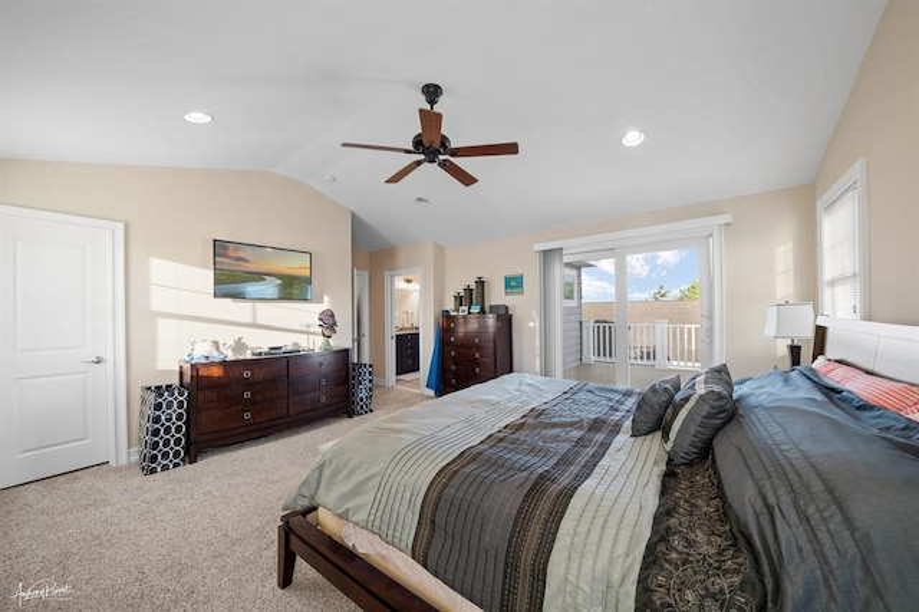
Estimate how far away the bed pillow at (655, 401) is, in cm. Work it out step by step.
Edges: (668, 376), (638, 437)
Real size ~ 30.9 cm
Apparent size = sqrt((668 - 638)**2 + (437 - 376)**2) = 68 px
Focal length ~ 360 px
Distance from the camera = focal length * real size / apparent size = 360 * 30.9 / 68 = 163.6 cm
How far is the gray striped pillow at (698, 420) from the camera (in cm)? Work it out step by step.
Edges: (727, 366), (668, 460)
Real size ~ 41.9 cm
Apparent size = sqrt((727 - 668)**2 + (460 - 366)**2) = 111 px
Distance from the camera = focal length * real size / apparent size = 360 * 41.9 / 111 = 135.9 cm
